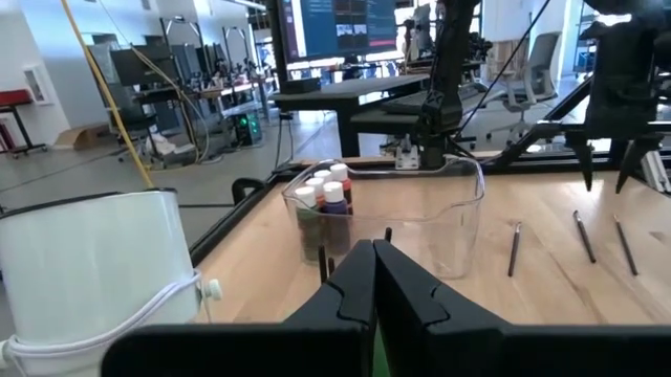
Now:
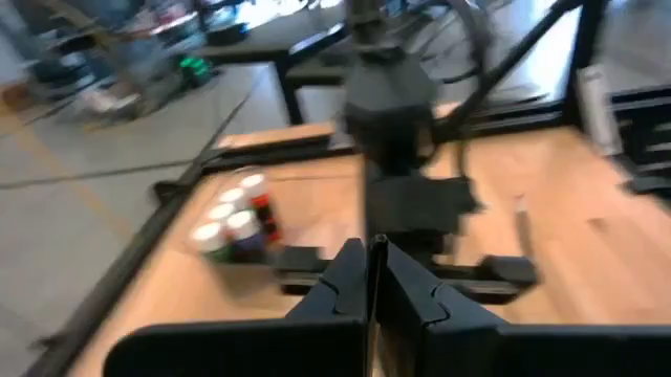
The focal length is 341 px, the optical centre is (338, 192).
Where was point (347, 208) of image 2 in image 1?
[412, 211]
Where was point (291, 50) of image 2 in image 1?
[357, 100]
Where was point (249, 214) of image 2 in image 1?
[339, 185]
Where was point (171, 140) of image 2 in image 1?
[218, 186]
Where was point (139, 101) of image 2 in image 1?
[194, 150]
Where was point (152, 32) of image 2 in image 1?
[222, 93]
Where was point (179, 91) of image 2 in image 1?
[231, 147]
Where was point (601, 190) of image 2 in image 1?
[658, 213]
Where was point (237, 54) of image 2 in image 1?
[309, 100]
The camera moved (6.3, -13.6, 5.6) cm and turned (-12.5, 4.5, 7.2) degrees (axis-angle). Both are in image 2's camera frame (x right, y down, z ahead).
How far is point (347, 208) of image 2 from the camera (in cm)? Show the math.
Match in image 1: (412, 211)
Lens distortion: small
With the camera's turn undone = (412, 211) rotated by (12.5, -4.5, -7.2) degrees = (382, 129)
Disparity in y = 129 - 208 = -79 px
Pixels from centre = 129 - 192 = -63 px
Depth = (focal length * move down - pixels from centre * move ahead) / disparity = (341 * (-13.6) - (-63) * 5.6) / (-79) = (-4637.6 - (-352.8)) / (-79) = -4284.8 / (-79) = 54.2 cm
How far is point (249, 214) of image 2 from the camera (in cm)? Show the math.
Match in image 1: (339, 185)
Lens distortion: small
With the camera's turn undone = (339, 185) rotated by (12.5, -4.5, -7.2) degrees = (306, 111)
Disparity in y = 111 - 214 = -103 px
Pixels from centre = 111 - 192 = -81 px
Depth = (focal length * move down - pixels from centre * move ahead) / disparity = (341 * (-13.6) - (-81) * 5.6) / (-103) = (-4637.6 - (-453.6)) / (-103) = -4184 / (-103) = 40.6 cm
